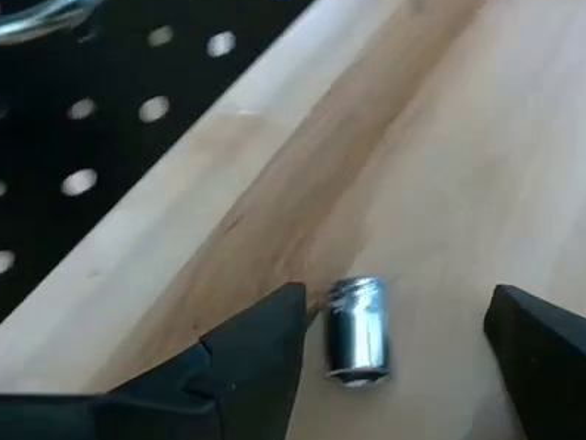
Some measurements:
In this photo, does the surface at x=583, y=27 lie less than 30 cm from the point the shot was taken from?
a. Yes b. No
a. Yes
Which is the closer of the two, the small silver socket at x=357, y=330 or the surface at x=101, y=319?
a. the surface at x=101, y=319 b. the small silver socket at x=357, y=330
b. the small silver socket at x=357, y=330
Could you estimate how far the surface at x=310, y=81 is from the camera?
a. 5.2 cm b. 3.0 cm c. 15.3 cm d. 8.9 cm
c. 15.3 cm
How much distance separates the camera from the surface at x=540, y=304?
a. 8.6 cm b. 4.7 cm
a. 8.6 cm
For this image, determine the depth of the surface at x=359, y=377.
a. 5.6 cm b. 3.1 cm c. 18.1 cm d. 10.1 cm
d. 10.1 cm
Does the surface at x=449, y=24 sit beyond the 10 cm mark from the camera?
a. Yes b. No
a. Yes
